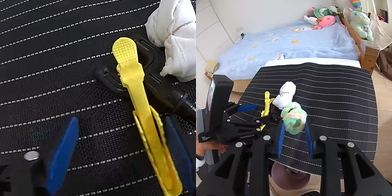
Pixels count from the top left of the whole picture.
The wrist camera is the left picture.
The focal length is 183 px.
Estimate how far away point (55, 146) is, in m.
0.08
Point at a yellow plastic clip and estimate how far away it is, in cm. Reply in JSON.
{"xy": [143, 111], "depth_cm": 11.1}
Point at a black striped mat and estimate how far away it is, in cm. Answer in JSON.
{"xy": [60, 52], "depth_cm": 14.8}
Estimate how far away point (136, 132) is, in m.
0.12
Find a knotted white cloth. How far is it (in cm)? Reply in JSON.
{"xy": [181, 41], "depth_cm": 11.3}
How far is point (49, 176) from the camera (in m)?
0.07
